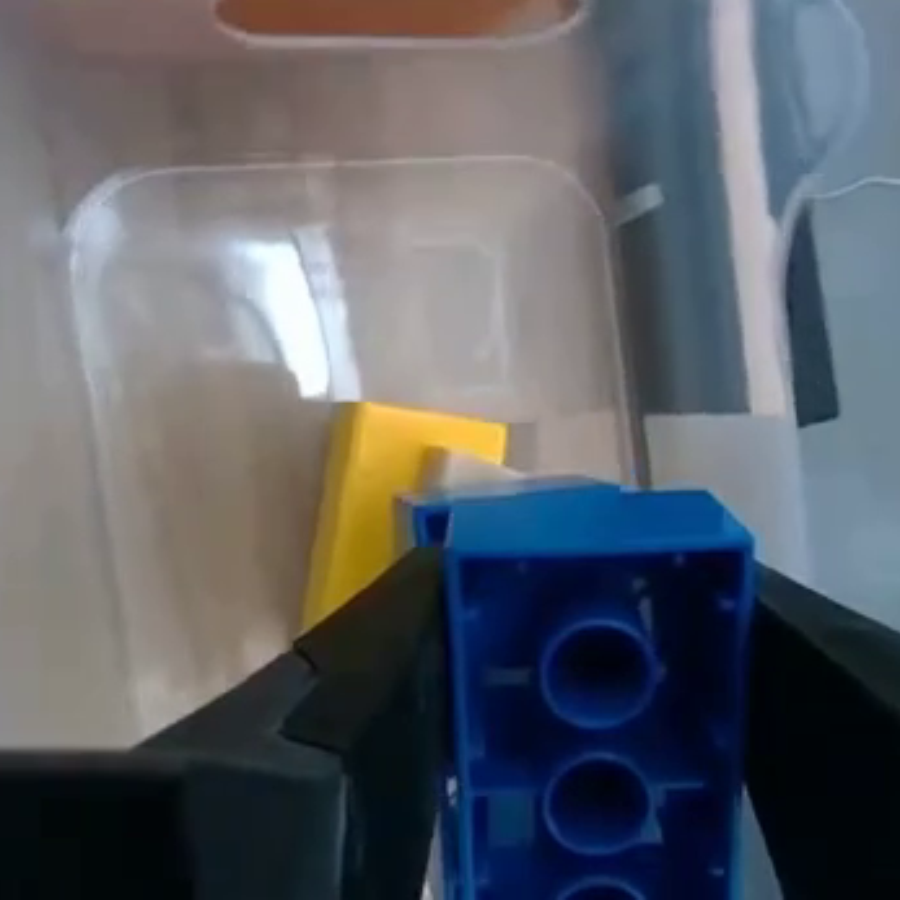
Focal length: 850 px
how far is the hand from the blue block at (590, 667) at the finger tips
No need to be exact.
around 2cm
